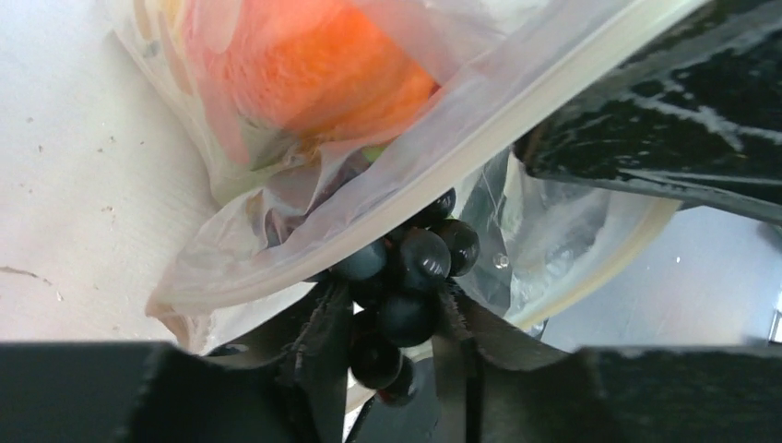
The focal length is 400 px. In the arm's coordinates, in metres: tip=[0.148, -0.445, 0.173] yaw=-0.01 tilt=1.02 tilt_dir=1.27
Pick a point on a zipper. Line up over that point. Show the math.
Zipper: pixel (516, 106)
Where the gripper would land: (391, 275)
Offset right in the picture ≈ -0.022 m (measured parallel to the ground, though from here the point appears right of the landing spot)
Offset up in the picture ≈ 0.028 m
Picture right, in the arm's axes = (cos(yaw), sin(yaw)) = (cos(-0.01), sin(-0.01)) = (1.000, -0.010)
Picture up, in the arm's axes = (-sin(yaw), cos(yaw)) = (0.010, 1.000)
Move = offset right * picture right + offset up * picture up = -0.022 * (1.000, -0.010) + 0.028 * (0.010, 1.000) = (-0.022, 0.028) m
Goal = tip + move = (0.148, -0.445) + (-0.022, 0.028) = (0.126, -0.417) m
Length of the move = sqrt((-0.022)^2 + 0.028^2) = 0.036 m
Already lined up (within 0.02 m)? 0.036 >= 0.02, so no
